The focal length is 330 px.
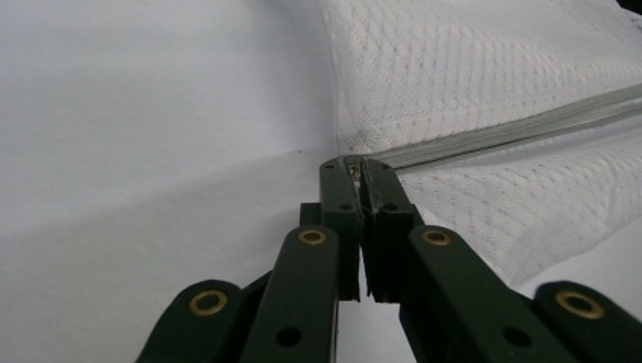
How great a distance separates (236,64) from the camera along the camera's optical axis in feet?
0.451

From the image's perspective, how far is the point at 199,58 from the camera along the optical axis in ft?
0.430

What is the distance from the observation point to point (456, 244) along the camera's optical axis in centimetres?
7.1

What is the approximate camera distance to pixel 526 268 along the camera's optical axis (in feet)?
0.571

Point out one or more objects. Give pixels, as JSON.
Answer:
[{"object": "zipper", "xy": [514, 129]}, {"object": "bag", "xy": [468, 61]}]

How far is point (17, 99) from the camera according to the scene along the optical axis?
10.0 centimetres

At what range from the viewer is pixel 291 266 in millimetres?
65

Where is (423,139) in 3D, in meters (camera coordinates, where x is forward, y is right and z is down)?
(0.174, 0.055, -0.022)

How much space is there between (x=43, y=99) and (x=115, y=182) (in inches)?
1.38

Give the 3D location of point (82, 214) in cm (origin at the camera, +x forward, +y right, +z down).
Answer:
(9.6, -7.0, 1.0)

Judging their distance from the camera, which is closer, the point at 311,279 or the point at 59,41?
the point at 311,279

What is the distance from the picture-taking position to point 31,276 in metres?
0.086

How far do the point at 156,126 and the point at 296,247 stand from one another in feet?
0.247

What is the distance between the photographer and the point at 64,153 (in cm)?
10.0

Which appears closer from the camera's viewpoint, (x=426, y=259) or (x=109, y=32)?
(x=426, y=259)

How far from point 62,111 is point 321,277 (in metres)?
0.101

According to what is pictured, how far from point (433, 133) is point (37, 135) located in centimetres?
16.8

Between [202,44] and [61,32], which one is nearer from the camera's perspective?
[61,32]
